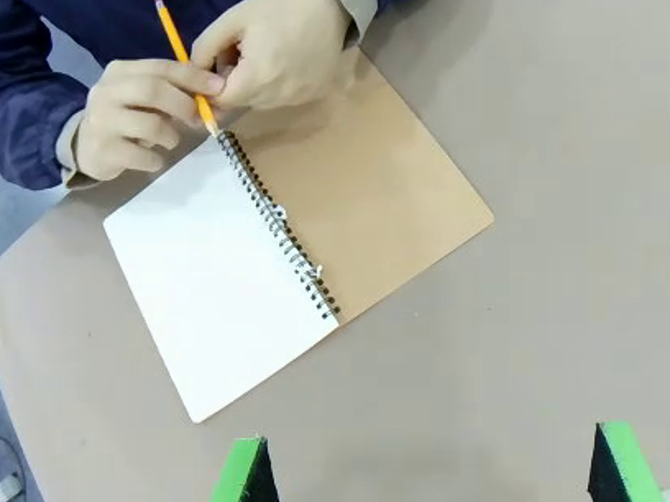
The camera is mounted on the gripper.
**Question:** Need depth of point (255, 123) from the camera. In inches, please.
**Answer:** The depth is 20.0in.

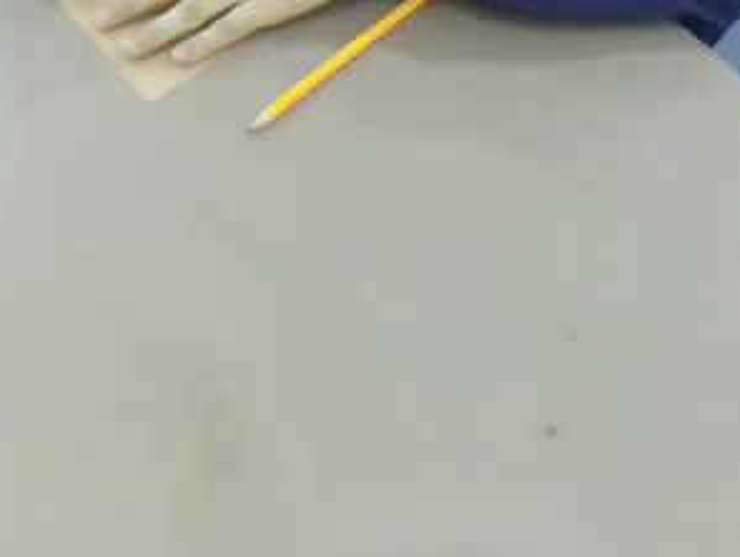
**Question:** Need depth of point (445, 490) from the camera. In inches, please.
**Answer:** The depth is 17.1in.

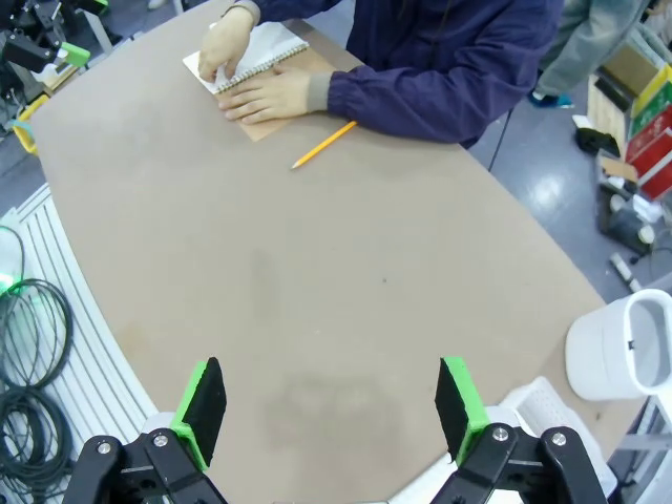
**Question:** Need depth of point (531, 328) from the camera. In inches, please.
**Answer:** The depth is 19.2in.

